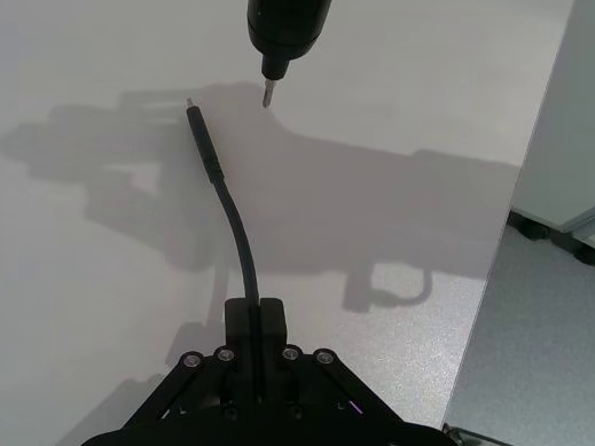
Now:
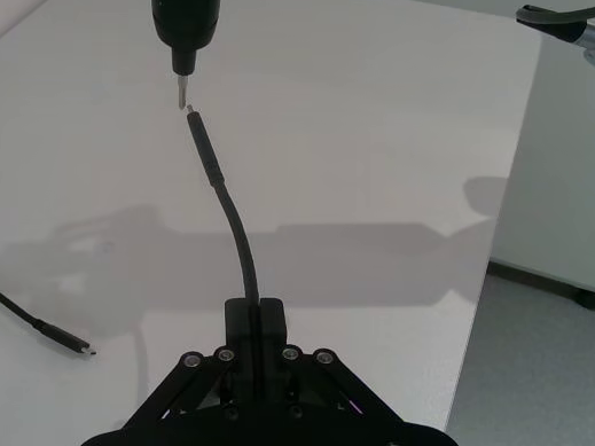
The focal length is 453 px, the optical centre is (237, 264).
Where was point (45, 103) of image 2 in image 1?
out of view
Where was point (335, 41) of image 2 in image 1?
out of view
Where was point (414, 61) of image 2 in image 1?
out of view
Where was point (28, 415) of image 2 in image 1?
out of view
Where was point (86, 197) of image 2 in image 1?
out of view
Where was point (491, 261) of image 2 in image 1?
hidden
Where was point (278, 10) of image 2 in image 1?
out of view
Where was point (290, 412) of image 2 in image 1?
on the gripper
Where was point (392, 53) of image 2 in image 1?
out of view
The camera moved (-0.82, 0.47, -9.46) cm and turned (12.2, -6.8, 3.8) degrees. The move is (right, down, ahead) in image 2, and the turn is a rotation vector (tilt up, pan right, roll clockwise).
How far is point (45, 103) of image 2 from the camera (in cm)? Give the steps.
In image 1: out of view, so can't triangulate
Estimated depth ≈ 41.2 cm
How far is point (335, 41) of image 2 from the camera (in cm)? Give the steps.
In image 1: out of view, so can't triangulate
Estimated depth ≈ 44.9 cm
